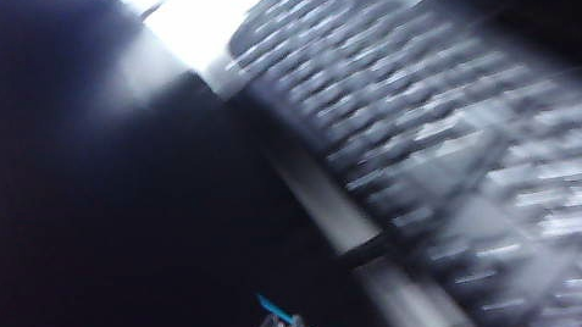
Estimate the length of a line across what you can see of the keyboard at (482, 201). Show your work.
Actual span ≈ 14.7 cm
Edge pixels: (433, 278), (570, 68)
Span in the image = √((570 − 433)² + (278 − 68)²) = 251 px
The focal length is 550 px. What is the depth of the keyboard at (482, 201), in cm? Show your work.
Depth = focal length × actual span ÷ span in the image = 550 × 14.7 ÷ 251 = 32.2 cm
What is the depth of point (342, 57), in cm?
44.6
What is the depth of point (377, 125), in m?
0.39
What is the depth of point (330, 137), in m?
0.40
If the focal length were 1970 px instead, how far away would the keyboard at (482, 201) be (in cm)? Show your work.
Depth = focal length × actual span ÷ span in the image = 1970 × 14.7 ÷ 251 = 115.4 cm
